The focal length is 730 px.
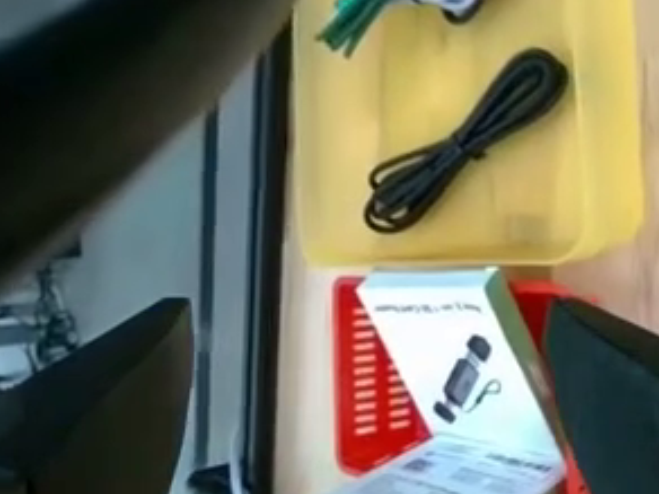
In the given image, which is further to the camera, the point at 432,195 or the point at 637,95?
the point at 432,195

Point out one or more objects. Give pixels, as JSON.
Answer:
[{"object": "black cord", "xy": [468, 143]}]

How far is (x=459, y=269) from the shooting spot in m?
0.352

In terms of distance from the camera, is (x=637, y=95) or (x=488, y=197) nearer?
(x=637, y=95)

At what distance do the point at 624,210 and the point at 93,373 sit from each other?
30.6cm

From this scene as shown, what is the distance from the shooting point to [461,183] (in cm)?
43.0

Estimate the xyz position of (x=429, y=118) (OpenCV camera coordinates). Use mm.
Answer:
(62, -79, 448)

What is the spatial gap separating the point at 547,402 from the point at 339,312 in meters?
0.129

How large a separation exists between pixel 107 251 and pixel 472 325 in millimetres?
2506

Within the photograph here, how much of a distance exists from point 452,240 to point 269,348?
0.621 ft

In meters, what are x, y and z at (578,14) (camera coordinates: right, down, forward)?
(0.105, -0.098, 0.306)

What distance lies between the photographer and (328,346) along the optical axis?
0.518 m

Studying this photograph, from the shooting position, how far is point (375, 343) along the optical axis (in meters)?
0.434

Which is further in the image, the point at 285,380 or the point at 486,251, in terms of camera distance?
the point at 285,380

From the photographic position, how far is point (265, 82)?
542mm

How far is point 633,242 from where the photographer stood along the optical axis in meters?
0.357

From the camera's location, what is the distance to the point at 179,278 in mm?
2306

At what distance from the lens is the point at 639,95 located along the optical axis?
13.88 inches
